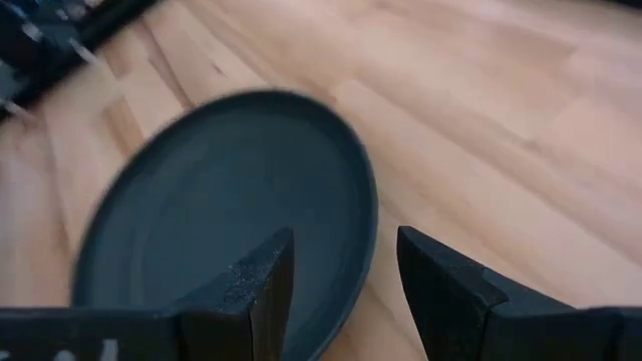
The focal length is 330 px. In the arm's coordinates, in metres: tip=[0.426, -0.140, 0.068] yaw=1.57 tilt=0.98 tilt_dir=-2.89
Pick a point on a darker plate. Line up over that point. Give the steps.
Darker plate: at (255, 168)
Spot straight below the gripper: (386, 289)
Gap right in the image ≈ -0.079 m
Gap up in the image ≈ 0.085 m
Image right, in the arm's axes = (cos(yaw), sin(yaw)) = (cos(1.57), sin(1.57)) = (0.001, 1.000)
Image up, in the arm's axes = (-sin(yaw), cos(yaw)) = (-1.000, 0.001)
Move = gap right × image right + gap up × image up = -0.079 × (0.001, 1.000) + 0.085 × (-1.000, 0.001) = (-0.085, -0.079) m
Target = tip + move = (0.426, -0.140) + (-0.085, -0.079) = (0.341, -0.219) m
Distance to move = √((-0.085)² + (-0.079)²) = 0.116 m
Lined up before moving (within 0.02 m)? 0.116 ≥ 0.02, so no
